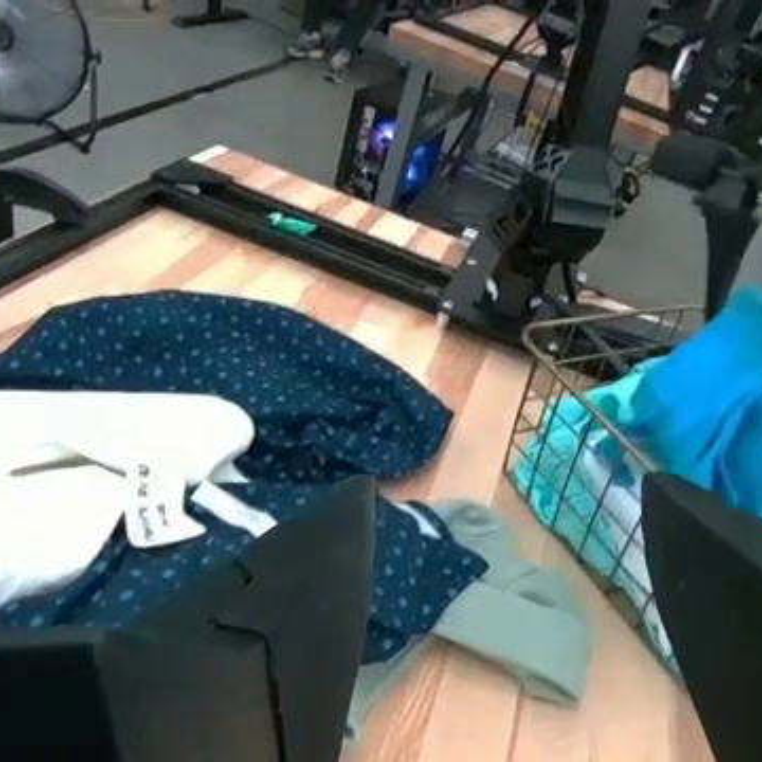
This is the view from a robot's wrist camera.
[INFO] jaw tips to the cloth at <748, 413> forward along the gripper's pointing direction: 262 millimetres.
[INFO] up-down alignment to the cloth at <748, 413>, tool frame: 90 millimetres down.
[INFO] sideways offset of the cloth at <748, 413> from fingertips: 154 millimetres right.
